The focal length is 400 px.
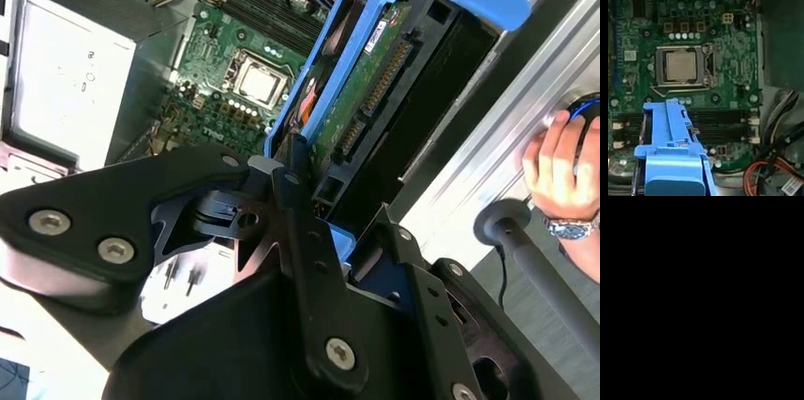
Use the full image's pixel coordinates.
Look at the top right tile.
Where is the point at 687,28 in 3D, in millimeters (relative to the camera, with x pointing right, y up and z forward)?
(-21, 77, 443)

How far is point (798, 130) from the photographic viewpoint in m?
0.480

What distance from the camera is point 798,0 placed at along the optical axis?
1.174ft

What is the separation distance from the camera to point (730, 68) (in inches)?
18.16

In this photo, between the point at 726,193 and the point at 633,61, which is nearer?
the point at 633,61

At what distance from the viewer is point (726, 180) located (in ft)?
1.536

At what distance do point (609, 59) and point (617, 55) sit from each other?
0.167ft

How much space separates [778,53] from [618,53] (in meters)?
0.172

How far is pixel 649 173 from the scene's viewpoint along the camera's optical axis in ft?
0.380

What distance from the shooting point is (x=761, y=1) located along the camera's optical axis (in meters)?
0.465

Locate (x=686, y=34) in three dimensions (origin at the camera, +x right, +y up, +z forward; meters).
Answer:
(-0.022, 0.072, 0.448)

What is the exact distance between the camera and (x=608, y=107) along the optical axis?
443 millimetres

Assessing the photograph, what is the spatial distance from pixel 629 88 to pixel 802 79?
18.6cm

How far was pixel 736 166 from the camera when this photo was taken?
1.543 feet

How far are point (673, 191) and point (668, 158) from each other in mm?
11

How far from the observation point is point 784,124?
47.7 centimetres

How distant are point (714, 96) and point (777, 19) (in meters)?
0.109

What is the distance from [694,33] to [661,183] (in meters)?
0.352

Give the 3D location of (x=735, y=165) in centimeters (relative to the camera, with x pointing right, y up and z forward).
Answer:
(3.1, -7.4, 47.0)
